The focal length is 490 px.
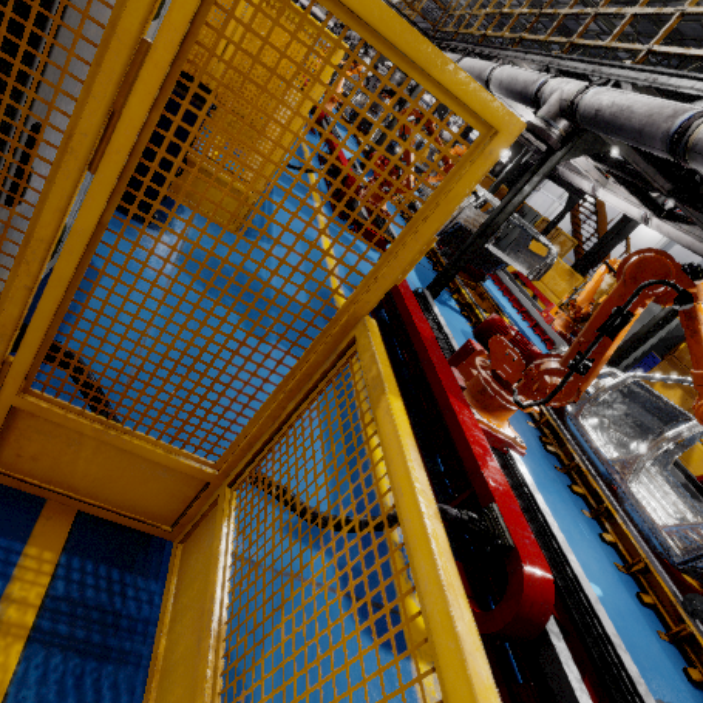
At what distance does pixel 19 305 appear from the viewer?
1532 millimetres

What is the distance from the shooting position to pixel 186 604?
6.36ft

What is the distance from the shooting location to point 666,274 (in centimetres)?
403

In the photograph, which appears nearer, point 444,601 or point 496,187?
point 444,601

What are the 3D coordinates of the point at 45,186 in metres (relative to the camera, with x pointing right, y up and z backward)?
(-0.91, 0.49, -1.36)

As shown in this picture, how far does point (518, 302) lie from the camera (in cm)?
1375

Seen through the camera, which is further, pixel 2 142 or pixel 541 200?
pixel 541 200

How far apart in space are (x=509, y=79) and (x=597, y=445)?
5.96 meters

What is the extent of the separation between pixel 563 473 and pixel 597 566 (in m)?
1.48

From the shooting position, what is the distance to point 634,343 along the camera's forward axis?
963 cm

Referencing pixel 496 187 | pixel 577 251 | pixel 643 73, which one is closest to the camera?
pixel 643 73

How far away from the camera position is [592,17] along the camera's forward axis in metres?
8.26

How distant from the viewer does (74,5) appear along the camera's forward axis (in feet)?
3.72

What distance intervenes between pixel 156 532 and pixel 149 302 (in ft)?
6.21

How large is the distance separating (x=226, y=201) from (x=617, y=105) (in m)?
4.54

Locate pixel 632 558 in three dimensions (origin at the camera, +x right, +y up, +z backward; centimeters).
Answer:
(289, -215, -565)

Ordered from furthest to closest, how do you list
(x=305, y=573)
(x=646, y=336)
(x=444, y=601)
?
1. (x=646, y=336)
2. (x=305, y=573)
3. (x=444, y=601)

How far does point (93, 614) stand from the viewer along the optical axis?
6.19 feet

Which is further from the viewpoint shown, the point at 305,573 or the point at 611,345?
the point at 611,345

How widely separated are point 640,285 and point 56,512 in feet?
13.5

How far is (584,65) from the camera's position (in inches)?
305

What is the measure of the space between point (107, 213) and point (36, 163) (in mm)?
470

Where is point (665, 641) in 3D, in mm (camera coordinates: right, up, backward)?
(2756, -2577, -4884)
